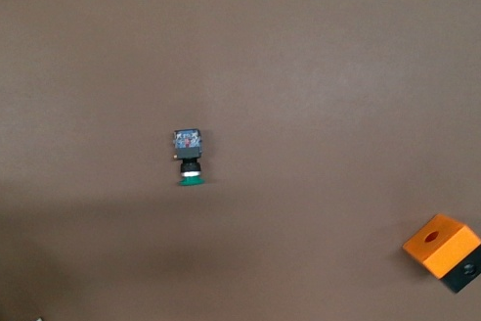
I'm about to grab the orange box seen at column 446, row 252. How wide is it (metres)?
0.095 m
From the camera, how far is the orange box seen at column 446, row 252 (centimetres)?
49.2 cm
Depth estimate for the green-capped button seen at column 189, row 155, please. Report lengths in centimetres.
53.6 cm
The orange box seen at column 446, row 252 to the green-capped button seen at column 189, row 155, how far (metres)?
0.368 m
